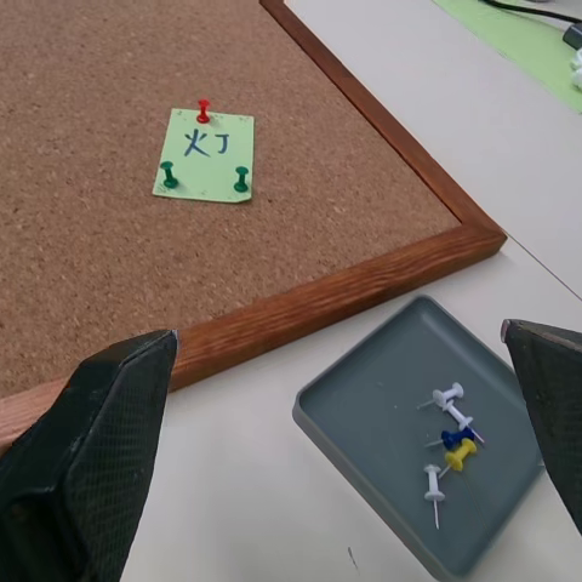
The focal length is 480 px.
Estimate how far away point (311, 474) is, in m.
0.185
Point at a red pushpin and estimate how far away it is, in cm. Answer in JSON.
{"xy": [204, 103], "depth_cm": 27.4}
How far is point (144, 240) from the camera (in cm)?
22.3
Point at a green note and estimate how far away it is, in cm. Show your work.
Position in the image: (204, 152)
Edge pixels: (163, 152), (252, 161)
Size in pixels = sqrt((252 - 163)^2 + (161 - 152)^2) = 89 px
Real size ≈ 4.9 cm
Distance = focal length * real size / size in pixels = 480 * 4.9 / 89 = 26.4 cm
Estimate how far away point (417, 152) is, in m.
0.294
